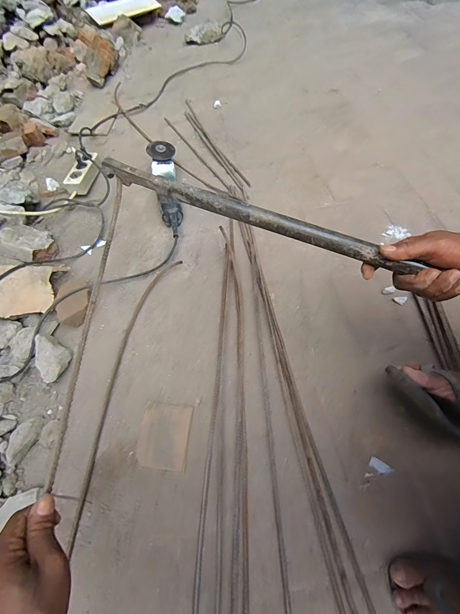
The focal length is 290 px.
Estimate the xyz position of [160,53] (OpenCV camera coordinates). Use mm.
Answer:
(-300, -1085, 1263)

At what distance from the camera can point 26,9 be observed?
118.7 centimetres

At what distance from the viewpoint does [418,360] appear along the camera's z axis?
585mm

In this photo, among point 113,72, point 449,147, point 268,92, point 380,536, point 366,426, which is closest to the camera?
point 380,536

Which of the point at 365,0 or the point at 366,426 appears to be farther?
the point at 365,0

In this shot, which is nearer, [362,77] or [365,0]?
[362,77]

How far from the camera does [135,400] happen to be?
602 millimetres

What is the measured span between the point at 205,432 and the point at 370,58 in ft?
4.702

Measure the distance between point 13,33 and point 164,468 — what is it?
65.53 inches

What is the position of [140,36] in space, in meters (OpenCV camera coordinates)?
(-0.400, -1.214, 1.323)

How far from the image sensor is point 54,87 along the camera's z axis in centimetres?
113.1

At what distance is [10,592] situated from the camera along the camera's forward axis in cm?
23.8

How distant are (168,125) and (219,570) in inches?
47.49

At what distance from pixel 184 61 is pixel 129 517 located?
5.091 feet

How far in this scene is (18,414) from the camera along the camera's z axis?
0.600m

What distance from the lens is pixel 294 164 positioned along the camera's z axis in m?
0.901

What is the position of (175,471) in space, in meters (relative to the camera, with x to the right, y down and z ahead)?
(-0.099, 0.297, 0.533)

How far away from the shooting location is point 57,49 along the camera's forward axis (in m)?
1.215

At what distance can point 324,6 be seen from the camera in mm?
1326

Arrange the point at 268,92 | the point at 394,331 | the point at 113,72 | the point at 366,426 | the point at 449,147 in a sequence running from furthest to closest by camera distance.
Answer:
the point at 113,72
the point at 268,92
the point at 449,147
the point at 394,331
the point at 366,426

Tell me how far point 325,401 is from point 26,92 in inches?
57.34

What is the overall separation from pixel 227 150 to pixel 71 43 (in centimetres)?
95.0

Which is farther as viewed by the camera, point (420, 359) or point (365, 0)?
point (365, 0)
